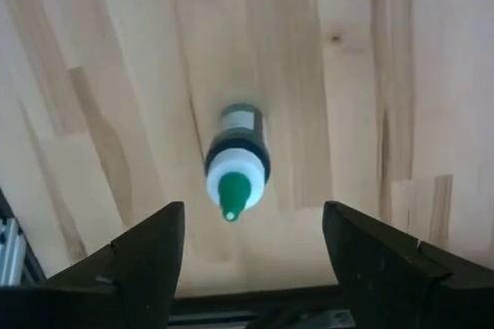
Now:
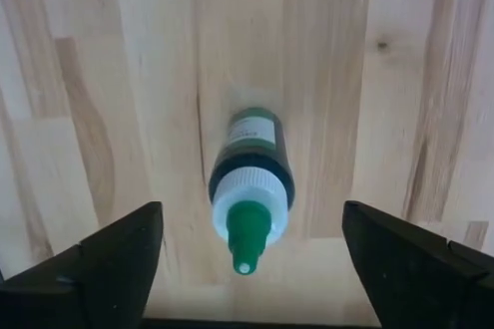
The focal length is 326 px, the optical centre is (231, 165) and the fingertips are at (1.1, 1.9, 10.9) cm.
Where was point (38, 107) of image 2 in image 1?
[60, 127]
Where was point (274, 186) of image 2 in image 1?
[253, 161]
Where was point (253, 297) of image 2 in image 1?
[261, 268]
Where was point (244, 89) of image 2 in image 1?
[227, 89]
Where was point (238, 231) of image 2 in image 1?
[225, 193]
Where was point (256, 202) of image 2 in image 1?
[239, 173]
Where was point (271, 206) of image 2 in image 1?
[250, 175]
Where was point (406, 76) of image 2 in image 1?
[359, 60]
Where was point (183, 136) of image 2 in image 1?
[182, 135]
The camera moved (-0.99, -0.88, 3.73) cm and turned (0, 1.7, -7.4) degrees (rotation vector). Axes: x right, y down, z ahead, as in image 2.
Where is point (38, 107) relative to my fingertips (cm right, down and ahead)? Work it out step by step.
Same point in image 1: (60, 127)
Lens distortion: small
Without the rotation = (60, 127) rotated by (0, -1.7, 7.4) degrees = (54, 104)
Disparity in x = 54 - 38 = 16 px
Pixels from centre = 54 - 231 = -177 px
Depth = (focal length * move right - pixels from centre * move ahead) / disparity = (326 * (-0.99) - (-177) * 3.73) / 16 = (-322.74 - (-660.21)) / 16 = 337.47 / 16 = 21.1 cm
Right of the camera = (x - centre x) * depth / focal length = (38 - 231) * 21.1 / 326 = -12.5 cm
Down from the camera = (y - centre y) * depth / focal length = (107 - 165) * 21.1 / 326 = -3.8 cm
Offset = (right, down, depth) - fingertips = (-12.5, -3.8, 21.1) - (1.1, 1.9, 10.9) = (-13.6, -5.7, 10.2) cm
Between the fingers? no
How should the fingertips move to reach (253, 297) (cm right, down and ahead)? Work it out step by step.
Same point in image 1: (261, 268)
Lens distortion: small
Without the rotation = (261, 268) rotated by (0, -1.7, 7.4) degrees = (238, 270)
Disparity in y = 270 - 297 = -27 px
Pixels from centre = 270 - 165 = 105 px
Depth = (focal length * move down - pixels from centre * move ahead) / disparity = (326 * (-0.88) - 105 * 3.73) / (-27) = (-286.88 - 391.65) / (-27) = -678.53 / (-27) = 25.1 cm
Right of the camera = (x - centre x) * depth / focal length = (253 - 231) * 25.1 / 326 = 1.7 cm
Down from the camera = (y - centre y) * depth / focal length = (297 - 165) * 25.1 / 326 = 10.2 cm
Offset = (right, down, depth) - fingertips = (1.7, 10.2, 25.1) - (1.1, 1.9, 10.9) = (0.6, 8.3, 14.2) cm
Between the fingers? no
